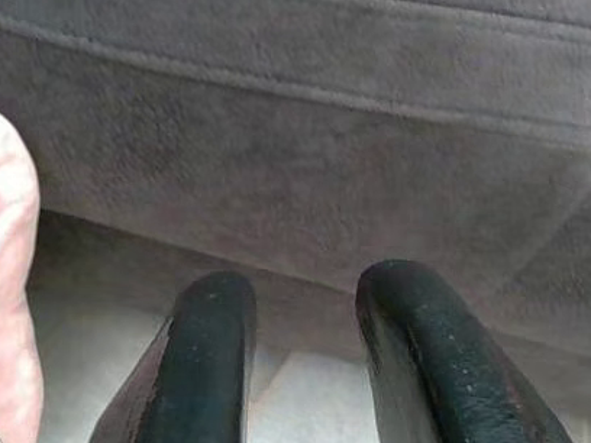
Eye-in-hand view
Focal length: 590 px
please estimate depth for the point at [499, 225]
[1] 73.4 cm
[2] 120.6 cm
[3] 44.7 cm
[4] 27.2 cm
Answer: 4
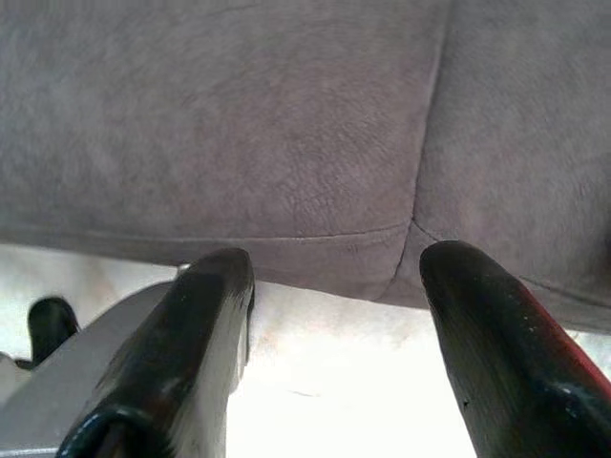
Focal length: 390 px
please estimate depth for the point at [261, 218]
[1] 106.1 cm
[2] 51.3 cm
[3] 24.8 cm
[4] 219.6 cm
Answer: 3
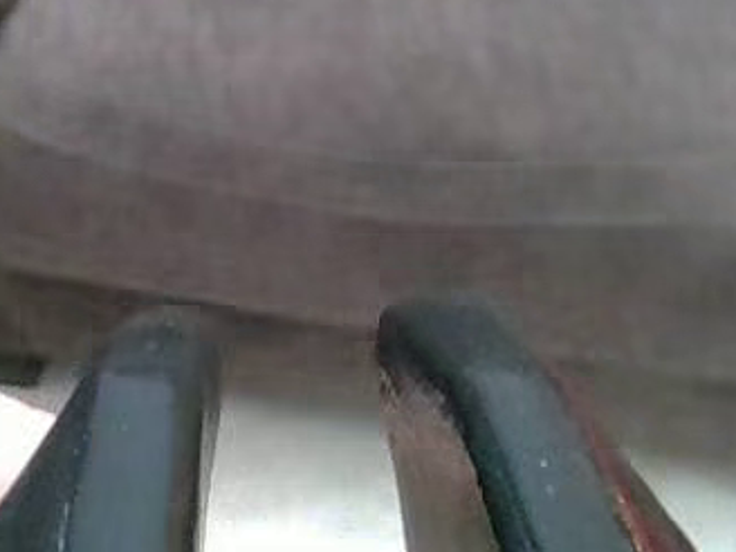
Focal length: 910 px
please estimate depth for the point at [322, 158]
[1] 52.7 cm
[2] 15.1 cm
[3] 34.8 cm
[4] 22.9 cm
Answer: 1
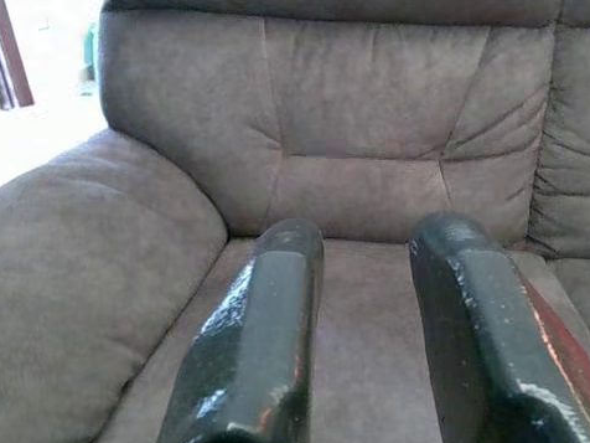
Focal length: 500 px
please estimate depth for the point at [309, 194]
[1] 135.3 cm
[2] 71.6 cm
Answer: 2
